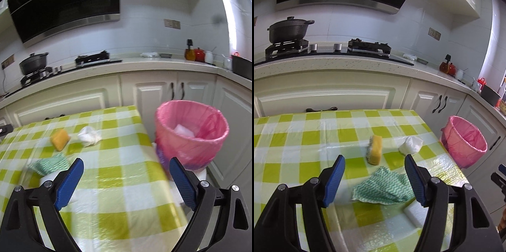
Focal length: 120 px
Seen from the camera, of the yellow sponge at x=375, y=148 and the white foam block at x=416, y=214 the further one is the yellow sponge.
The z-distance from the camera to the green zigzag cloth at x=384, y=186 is 215 millimetres.
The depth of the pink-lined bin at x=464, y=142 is 357 millimetres.
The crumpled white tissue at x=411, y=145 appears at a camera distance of 309 millimetres.
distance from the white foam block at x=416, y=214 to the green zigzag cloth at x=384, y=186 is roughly 86 millimetres
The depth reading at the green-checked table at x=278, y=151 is 239 millimetres.
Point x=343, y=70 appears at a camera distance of 363 millimetres.
